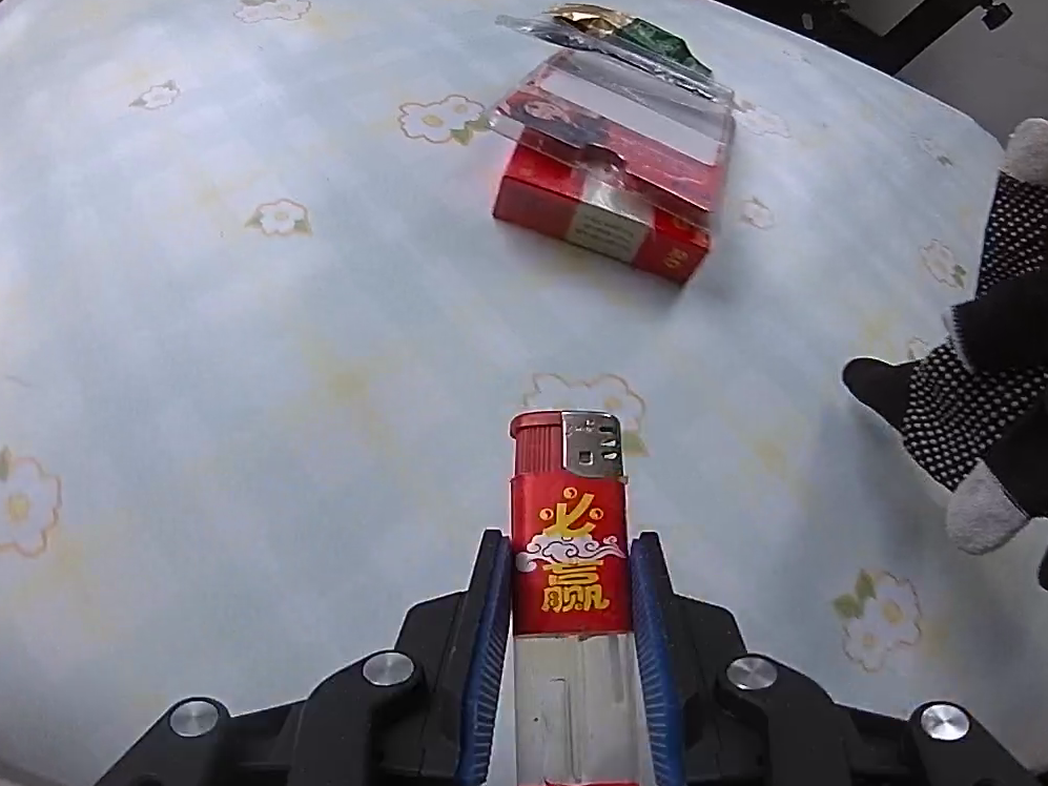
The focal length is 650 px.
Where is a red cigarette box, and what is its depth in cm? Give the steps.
Position in the image: (568, 203)
Edges: (503, 177), (707, 251)
Apparent size = sqrt((707 - 503)^2 + (251 - 177)^2) = 217 px
Actual size: about 8.6 cm
Distance = focal length * actual size / apparent size = 650 * 8.6 / 217 = 25.8 cm
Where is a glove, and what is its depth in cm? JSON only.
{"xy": [965, 411], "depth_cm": 17.3}
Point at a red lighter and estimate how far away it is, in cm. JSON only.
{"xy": [573, 639], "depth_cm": 10.9}
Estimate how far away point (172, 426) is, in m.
0.174
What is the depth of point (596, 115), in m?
0.270
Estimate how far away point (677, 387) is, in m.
0.238
